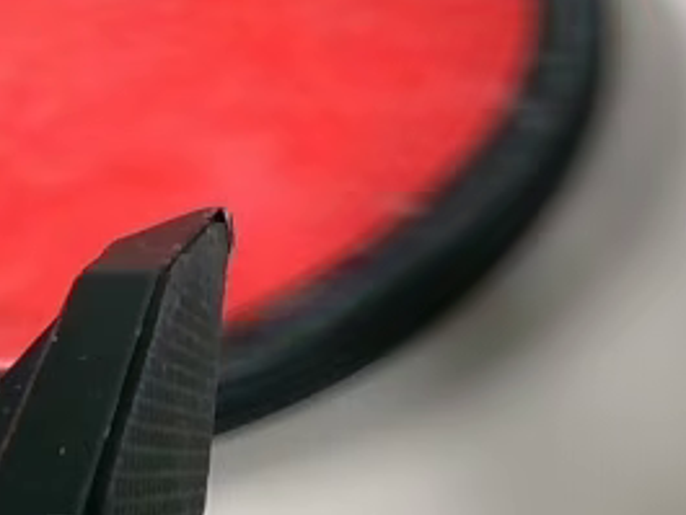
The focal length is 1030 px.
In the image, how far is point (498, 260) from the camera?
173 millimetres

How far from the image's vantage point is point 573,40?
0.187 metres

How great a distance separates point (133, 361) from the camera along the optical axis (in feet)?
0.238

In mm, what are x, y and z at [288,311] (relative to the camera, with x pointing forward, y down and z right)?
(166, 8, -9)

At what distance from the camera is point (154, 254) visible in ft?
0.278

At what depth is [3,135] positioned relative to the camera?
0.669 feet

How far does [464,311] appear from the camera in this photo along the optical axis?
0.188 meters

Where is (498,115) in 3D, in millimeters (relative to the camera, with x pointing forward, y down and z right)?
(181, -26, 28)

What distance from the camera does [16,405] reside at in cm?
7.0

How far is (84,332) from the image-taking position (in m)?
0.075

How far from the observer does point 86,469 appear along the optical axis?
64 millimetres
